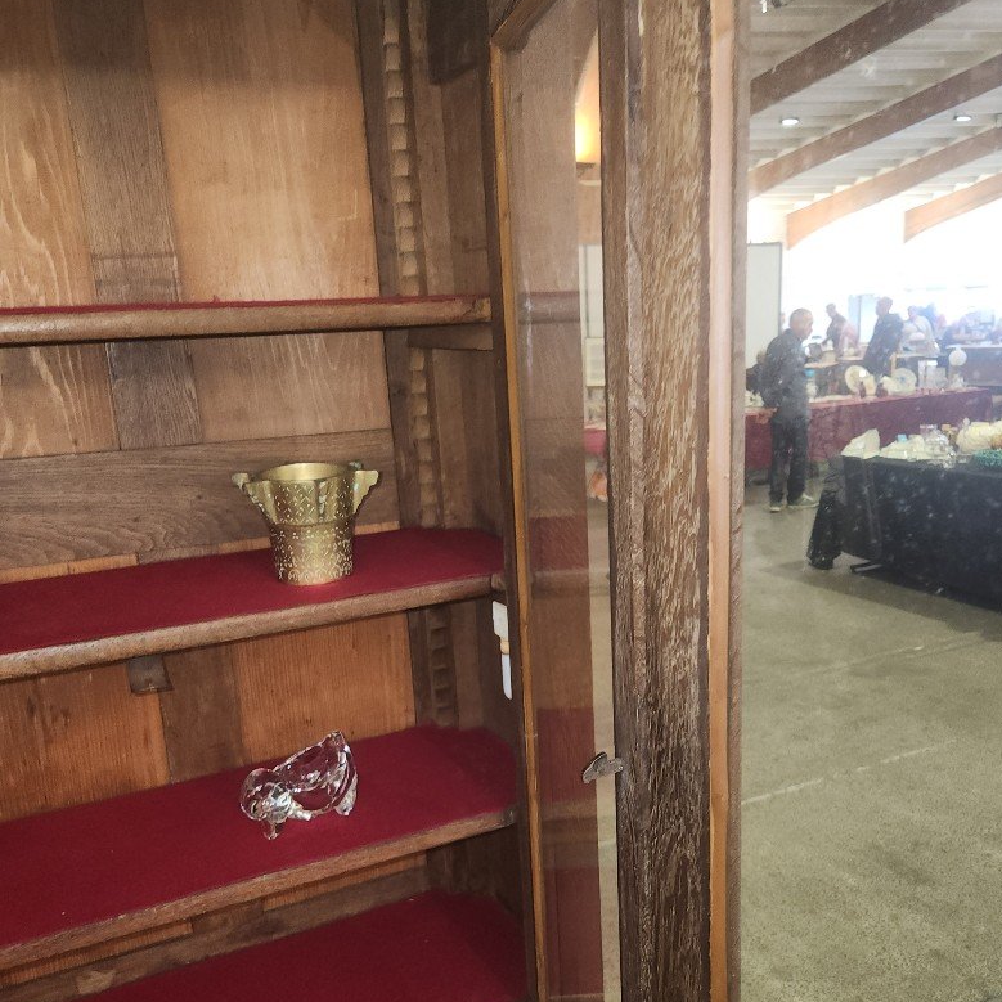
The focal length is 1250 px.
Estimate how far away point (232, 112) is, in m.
1.325
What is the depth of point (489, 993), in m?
1.405
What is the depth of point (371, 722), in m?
1.556
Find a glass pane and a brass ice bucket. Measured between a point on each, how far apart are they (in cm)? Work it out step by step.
Glass pane: at (569, 571), depth: about 124.4 cm
Brass ice bucket: at (309, 516), depth: about 123.4 cm
Offset in the image plane: about 26.2 cm
Depth offset = 124.4 - 123.4 = 1.0 cm
Straight-line distance = sqrt(offset in the image plane^2 + depth offset^2) = sqrt(26.2^2 + 1.0^2) = 26.2 cm
